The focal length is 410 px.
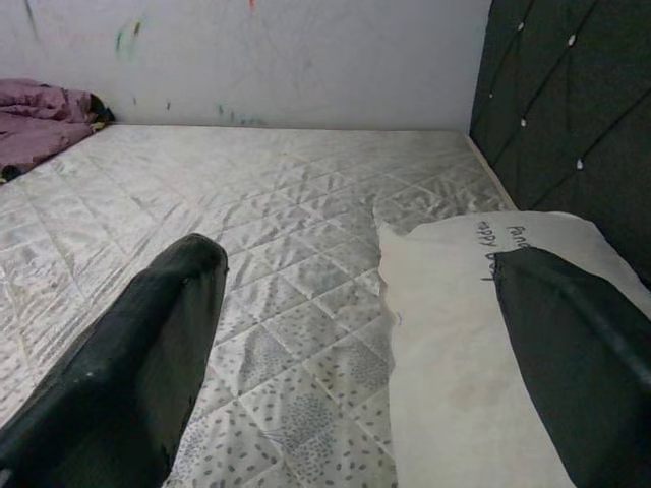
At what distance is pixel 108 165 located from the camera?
118.8 cm

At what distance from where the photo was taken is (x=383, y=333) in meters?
0.635

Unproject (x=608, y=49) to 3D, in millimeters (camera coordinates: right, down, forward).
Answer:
(433, -290, 631)

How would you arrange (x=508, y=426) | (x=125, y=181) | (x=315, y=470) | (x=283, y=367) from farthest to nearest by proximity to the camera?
1. (x=125, y=181)
2. (x=283, y=367)
3. (x=315, y=470)
4. (x=508, y=426)

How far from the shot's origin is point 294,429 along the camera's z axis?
0.500 metres

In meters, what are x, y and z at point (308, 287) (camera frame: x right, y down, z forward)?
(-0.030, 0.084, 0.723)

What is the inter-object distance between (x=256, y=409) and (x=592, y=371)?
20.09 inches

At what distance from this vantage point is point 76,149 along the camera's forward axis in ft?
4.246

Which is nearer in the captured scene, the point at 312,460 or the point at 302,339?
the point at 312,460

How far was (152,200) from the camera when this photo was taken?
99.4 centimetres

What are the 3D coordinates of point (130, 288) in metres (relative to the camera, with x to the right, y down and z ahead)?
(-0.034, 0.009, 0.071)

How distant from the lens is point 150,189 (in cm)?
104.8

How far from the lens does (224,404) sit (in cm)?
52.8

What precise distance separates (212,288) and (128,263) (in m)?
0.773

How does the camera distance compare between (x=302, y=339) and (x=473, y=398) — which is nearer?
(x=473, y=398)

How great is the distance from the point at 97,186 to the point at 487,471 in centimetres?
108.6

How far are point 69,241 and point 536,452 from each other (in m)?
0.886

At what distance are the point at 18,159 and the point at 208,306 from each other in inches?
54.21

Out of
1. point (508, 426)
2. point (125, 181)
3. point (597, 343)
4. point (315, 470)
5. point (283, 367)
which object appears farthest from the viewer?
point (125, 181)

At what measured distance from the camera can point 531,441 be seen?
0.330 meters

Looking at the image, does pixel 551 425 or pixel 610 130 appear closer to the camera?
pixel 551 425

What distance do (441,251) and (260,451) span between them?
0.347 m

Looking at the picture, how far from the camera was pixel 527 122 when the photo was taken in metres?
0.908
